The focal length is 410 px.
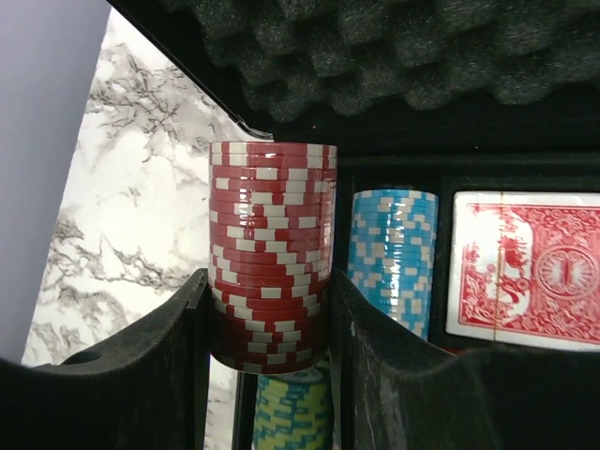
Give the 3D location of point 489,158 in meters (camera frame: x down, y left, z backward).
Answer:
(-0.027, -0.078, -0.169)

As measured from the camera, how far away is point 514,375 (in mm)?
33

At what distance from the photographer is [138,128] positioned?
12.57 inches

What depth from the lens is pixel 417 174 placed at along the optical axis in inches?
7.59

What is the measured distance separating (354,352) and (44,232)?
40.4 cm

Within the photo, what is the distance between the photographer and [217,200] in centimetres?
11.6

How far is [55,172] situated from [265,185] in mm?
357

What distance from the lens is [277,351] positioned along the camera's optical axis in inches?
4.58

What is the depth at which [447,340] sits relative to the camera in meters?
0.185

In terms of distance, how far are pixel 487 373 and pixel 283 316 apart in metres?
0.085

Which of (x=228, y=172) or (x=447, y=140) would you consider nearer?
(x=228, y=172)

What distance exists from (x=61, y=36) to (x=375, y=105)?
0.323 m

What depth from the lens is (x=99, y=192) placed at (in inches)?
13.08

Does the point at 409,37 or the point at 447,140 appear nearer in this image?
the point at 409,37

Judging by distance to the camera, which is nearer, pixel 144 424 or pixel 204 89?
pixel 144 424

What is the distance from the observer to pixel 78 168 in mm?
347

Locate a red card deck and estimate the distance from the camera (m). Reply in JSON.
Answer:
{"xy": [564, 272], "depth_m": 0.168}

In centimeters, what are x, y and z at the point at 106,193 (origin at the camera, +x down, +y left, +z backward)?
(-2.6, 15.9, -32.8)
